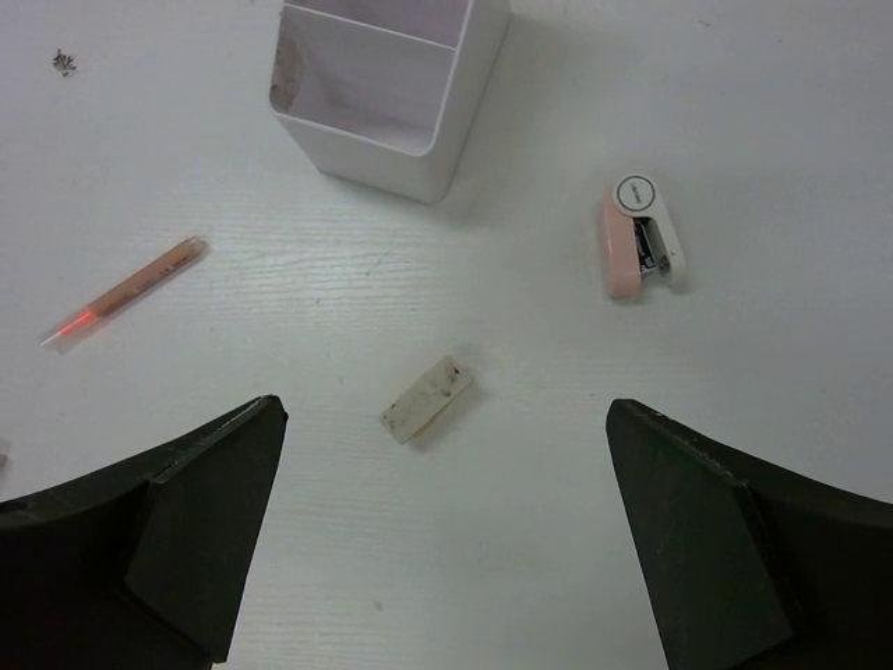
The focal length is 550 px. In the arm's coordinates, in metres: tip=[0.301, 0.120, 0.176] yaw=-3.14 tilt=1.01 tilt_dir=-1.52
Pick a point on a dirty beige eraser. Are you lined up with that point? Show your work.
Dirty beige eraser: pixel (423, 401)
Where the gripper would land if lowered vertically: (471, 414)
Offset right in the image ~ -0.025 m
Offset up in the image ~ 0.007 m
Image right, in the arm's axes = (cos(yaw), sin(yaw)) = (cos(-3.14), sin(-3.14)) = (-1.000, -0.002)
Image up, in the arm's axes = (-sin(yaw), cos(yaw)) = (0.002, -1.000)
Move = offset right * image right + offset up * image up = -0.025 * (-1.000, -0.002) + 0.007 * (0.002, -1.000) = (0.025, -0.007) m
New position = tip + move = (0.301, 0.120) + (0.025, -0.007) = (0.326, 0.113) m
Distance to move = sqrt(0.025**2 + (-0.007)**2) = 0.026 m
Lined up (within 0.02 m)? 0.026 >= 0.02, so no
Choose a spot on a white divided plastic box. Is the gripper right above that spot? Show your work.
White divided plastic box: pixel (380, 80)
Where the gripper would land if lowered vertically: (471, 414)
Offset right in the image ~ -0.047 m
Offset up in the image ~ 0.184 m
Image right, in the arm's axes = (cos(yaw), sin(yaw)) = (cos(-3.14), sin(-3.14)) = (-1.000, -0.002)
Image up, in the arm's axes = (-sin(yaw), cos(yaw)) = (0.002, -1.000)
Move = offset right * image right + offset up * image up = -0.047 * (-1.000, -0.002) + 0.184 * (0.002, -1.000) = (0.047, -0.184) m
New position = tip + move = (0.301, 0.120) + (0.047, -0.184) = (0.348, -0.064) m
Distance to move = sqrt(0.047**2 + (-0.184)**2) = 0.190 m
Lined up (within 0.02 m)? 0.190 >= 0.02, so no
